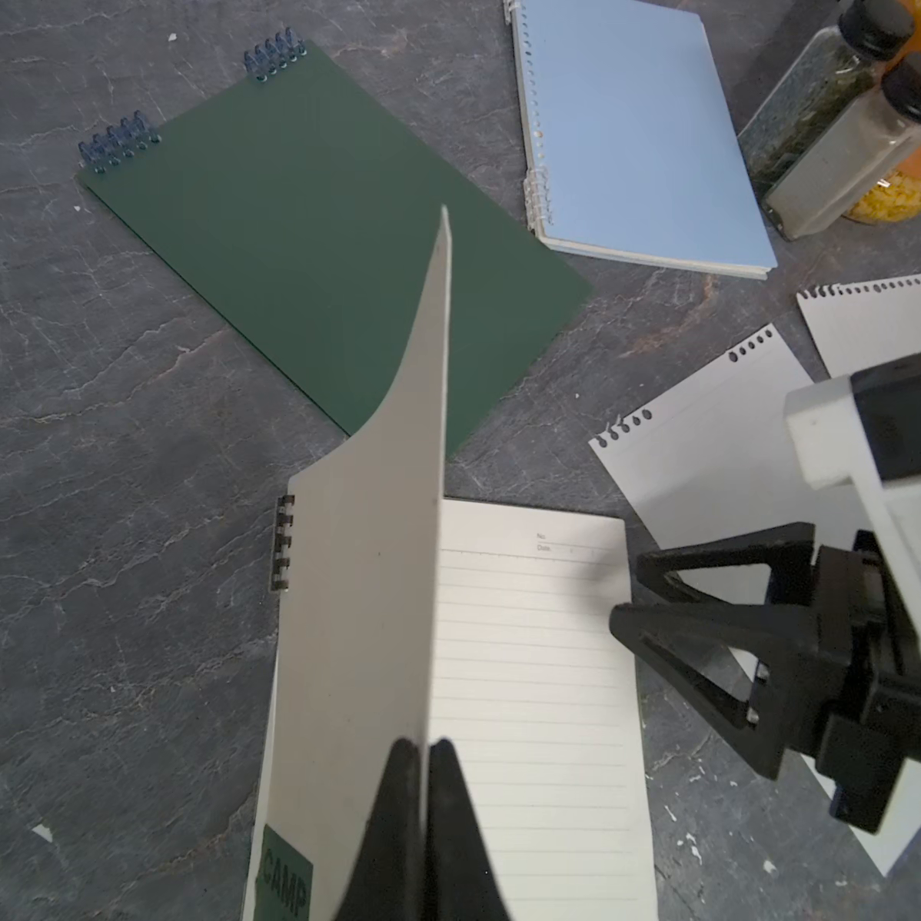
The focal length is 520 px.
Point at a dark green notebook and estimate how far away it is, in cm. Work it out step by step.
Position in the image: (287, 192)
Edge pixels: (190, 111), (506, 391)
Size in pixels = √((506 - 190)² + (391 - 111)²) = 422 px
Real size ≈ 26.2 cm
Depth = focal length · real size / size in pixels = 520 · 26.2 / 422 = 32.3 cm
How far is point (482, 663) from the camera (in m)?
0.256
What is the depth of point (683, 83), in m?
0.432
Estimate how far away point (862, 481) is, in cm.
17.4
